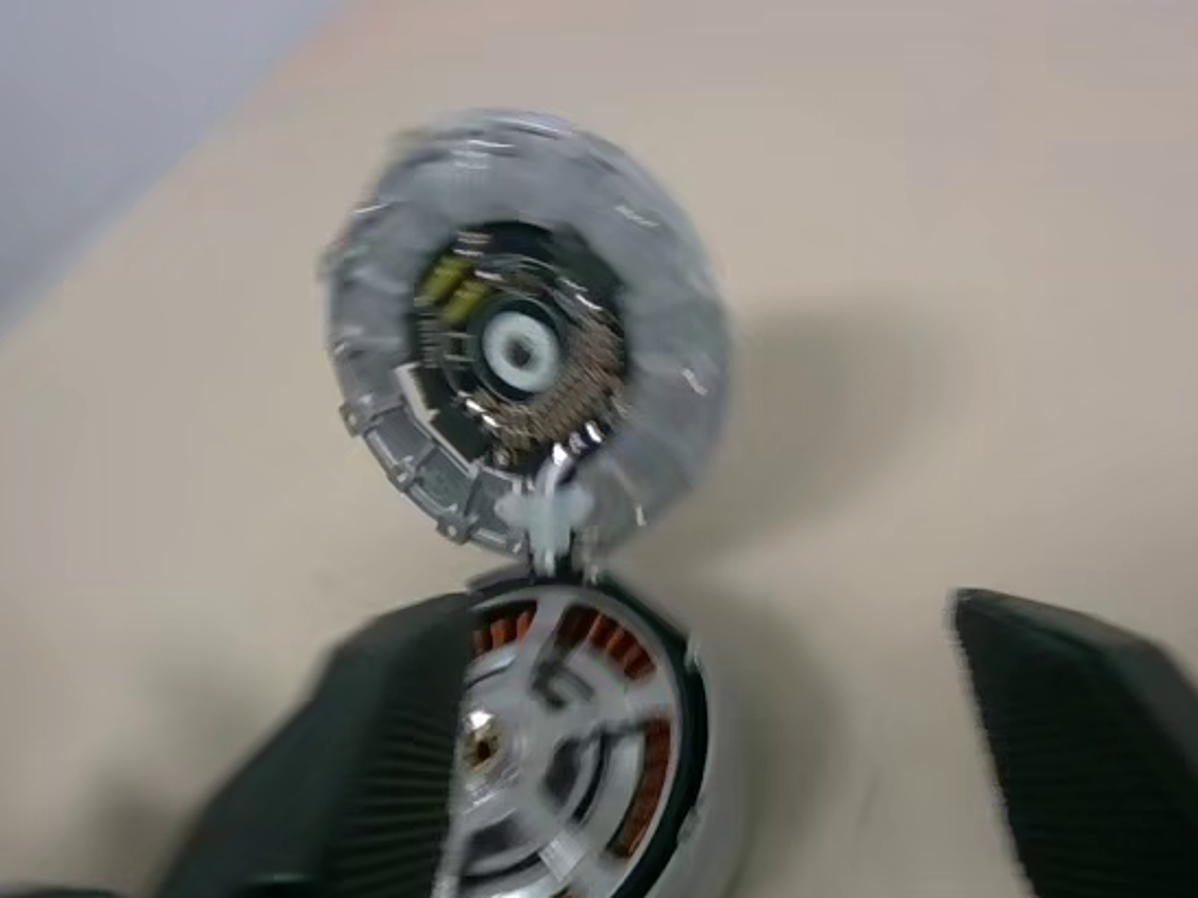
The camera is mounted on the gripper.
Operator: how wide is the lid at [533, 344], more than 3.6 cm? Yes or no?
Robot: yes
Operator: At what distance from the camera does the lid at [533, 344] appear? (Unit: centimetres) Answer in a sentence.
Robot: That's 18.0 cm.
